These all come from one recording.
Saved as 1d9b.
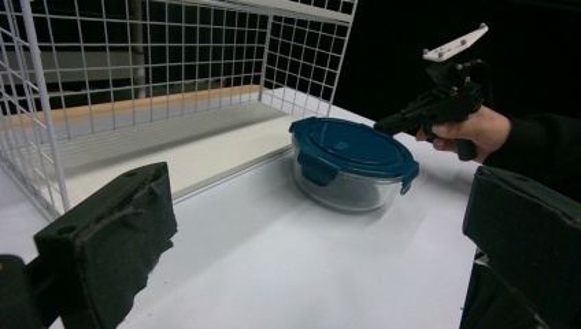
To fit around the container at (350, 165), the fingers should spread five inches.
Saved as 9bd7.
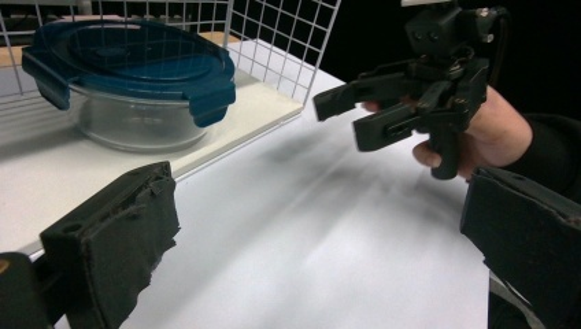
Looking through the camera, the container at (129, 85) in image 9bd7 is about eight inches away.
